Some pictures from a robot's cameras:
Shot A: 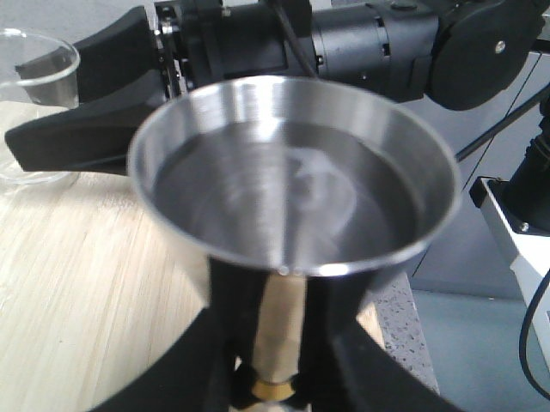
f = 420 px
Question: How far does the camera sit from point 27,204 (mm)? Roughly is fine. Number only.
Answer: 219

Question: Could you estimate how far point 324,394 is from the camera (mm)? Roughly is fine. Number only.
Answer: 77

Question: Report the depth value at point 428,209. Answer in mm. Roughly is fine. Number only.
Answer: 90

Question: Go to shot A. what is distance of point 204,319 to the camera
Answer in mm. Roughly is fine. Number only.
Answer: 82

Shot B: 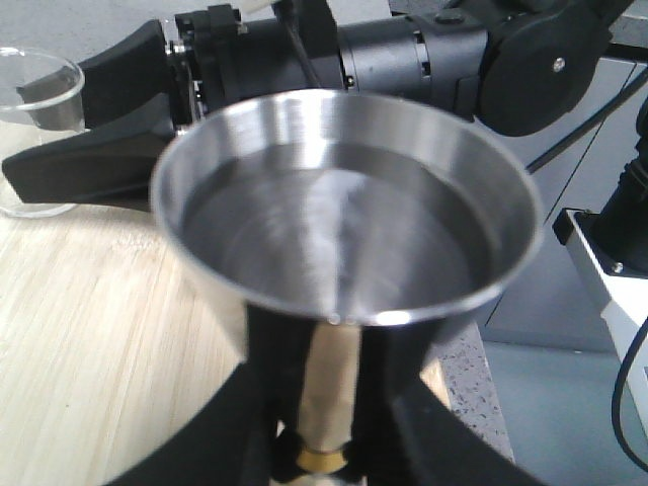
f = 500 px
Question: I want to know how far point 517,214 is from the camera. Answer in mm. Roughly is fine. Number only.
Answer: 79

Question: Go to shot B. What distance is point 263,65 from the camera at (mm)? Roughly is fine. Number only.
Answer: 207

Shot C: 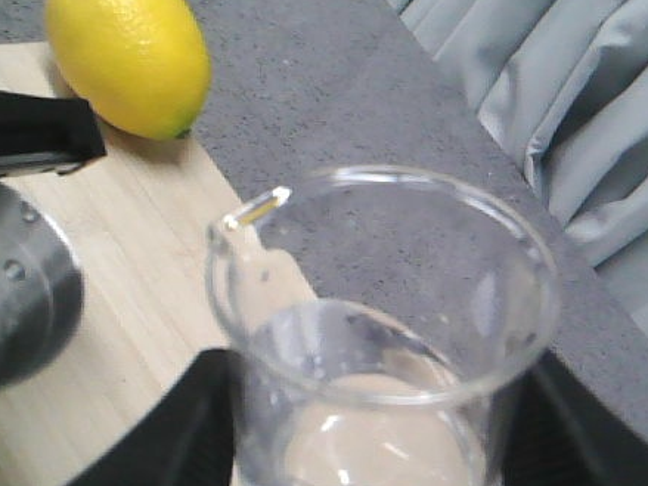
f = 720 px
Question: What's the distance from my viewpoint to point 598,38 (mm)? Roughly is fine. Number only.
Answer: 522

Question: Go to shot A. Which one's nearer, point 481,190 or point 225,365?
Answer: point 225,365

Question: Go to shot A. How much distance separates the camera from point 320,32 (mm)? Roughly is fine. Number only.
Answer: 205

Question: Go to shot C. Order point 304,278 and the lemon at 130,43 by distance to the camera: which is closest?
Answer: point 304,278

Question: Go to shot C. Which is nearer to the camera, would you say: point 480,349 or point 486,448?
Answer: point 486,448

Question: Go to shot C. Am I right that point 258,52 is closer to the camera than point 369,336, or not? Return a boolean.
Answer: false

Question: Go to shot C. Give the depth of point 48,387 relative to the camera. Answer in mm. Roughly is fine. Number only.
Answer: 262

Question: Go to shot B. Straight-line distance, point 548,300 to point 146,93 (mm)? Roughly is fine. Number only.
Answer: 1098

